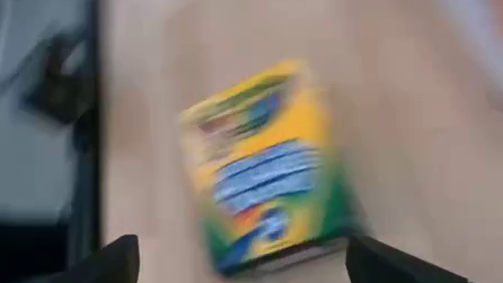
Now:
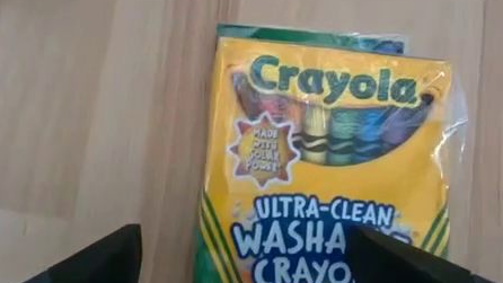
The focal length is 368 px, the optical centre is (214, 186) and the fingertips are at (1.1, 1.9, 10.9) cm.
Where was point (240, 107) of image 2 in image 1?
[203, 131]
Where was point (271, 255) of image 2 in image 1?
[234, 195]
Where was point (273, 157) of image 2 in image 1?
[225, 145]
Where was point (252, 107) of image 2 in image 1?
[209, 128]
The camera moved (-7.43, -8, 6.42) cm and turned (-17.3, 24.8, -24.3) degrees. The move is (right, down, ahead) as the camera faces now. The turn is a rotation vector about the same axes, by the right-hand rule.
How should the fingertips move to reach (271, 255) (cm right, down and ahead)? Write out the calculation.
Same point in image 1: (234, 195)
Lens distortion: small
Corrected for the turn = (234, 195) rotated by (17.3, -24.8, 24.3) degrees = (89, 51)
Disparity in y = 51 - 255 = -204 px
Pixels from centre = 51 - 186 = -135 px
Depth = (focal length × move down - pixels from centre × move ahead) / disparity = (368 × (-8) - (-135) × 6.42) / (-204) = (-2944 - (-866.7)) / (-204) = -2077.3 / (-204) = 10.2 cm
Right of the camera = (x - centre x) × depth / focal length = (271 - 214) × 10.2 / 368 = 1.6 cm
Down from the camera = (y - centre y) × depth / focal length = (255 - 186) × 10.2 / 368 = 1.9 cm
Offset = (right, down, depth) - fingertips = (1.6, 1.9, 10.2) - (1.1, 1.9, 10.9) = (0.5, 0.0, -0.7) cm
Between the fingers? yes
